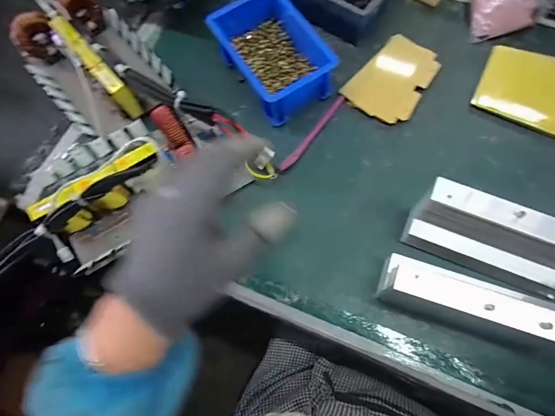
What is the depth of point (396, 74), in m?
0.416
